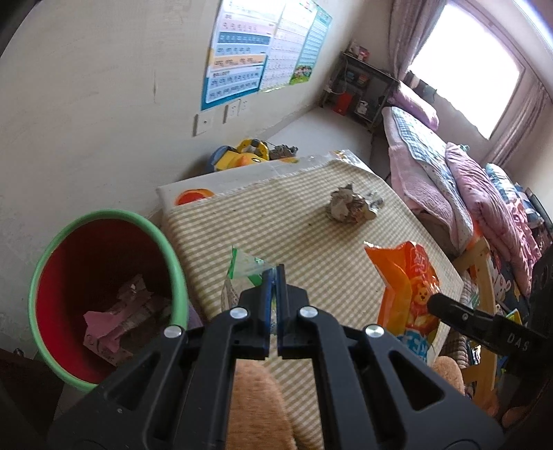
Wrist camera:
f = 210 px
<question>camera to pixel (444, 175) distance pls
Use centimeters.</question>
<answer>About 74.1 centimeters from the camera.</answer>
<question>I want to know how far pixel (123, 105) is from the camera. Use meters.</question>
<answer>Depth: 0.348 meters.</answer>
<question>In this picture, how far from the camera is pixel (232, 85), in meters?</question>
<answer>Close to 0.696 meters.</answer>
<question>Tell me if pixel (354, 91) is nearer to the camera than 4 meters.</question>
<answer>yes</answer>
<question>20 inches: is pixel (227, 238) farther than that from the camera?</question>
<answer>no</answer>
